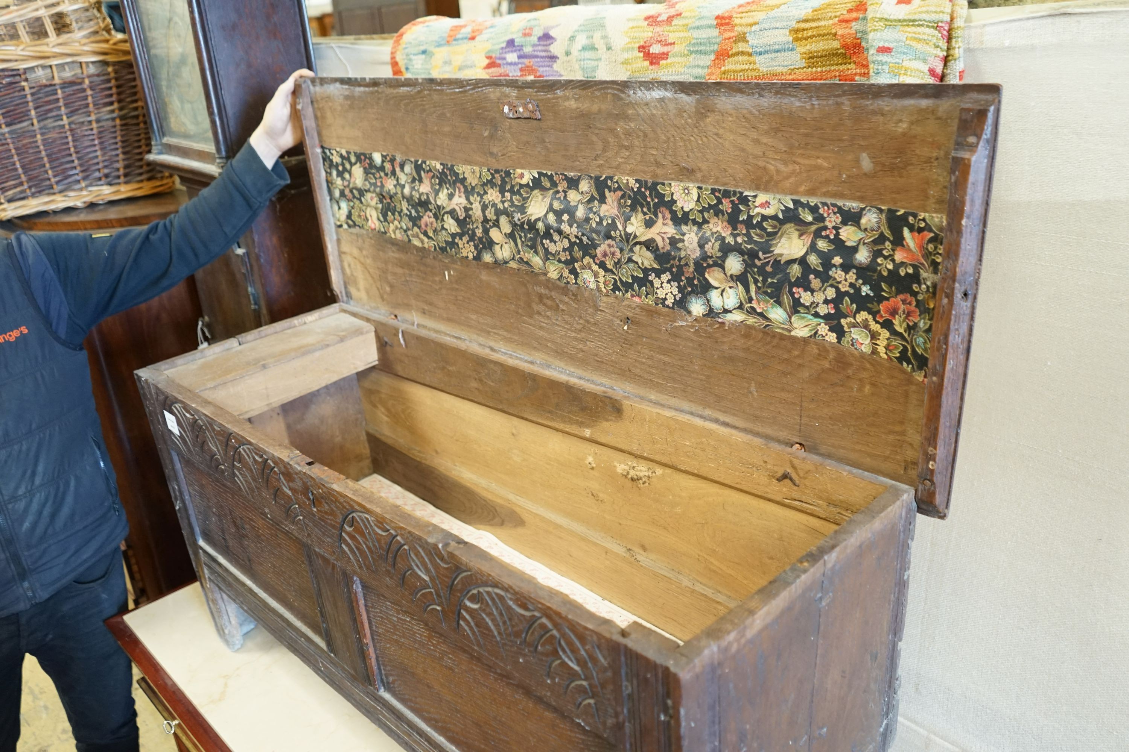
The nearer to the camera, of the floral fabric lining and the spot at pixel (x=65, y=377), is the floral fabric lining.
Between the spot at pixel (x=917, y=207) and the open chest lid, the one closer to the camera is the spot at pixel (x=917, y=207).
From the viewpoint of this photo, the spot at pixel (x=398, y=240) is 2.38 meters away.
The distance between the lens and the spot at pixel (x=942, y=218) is 1.53 meters.
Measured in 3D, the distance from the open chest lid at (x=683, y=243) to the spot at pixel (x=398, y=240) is 0.76 meters.
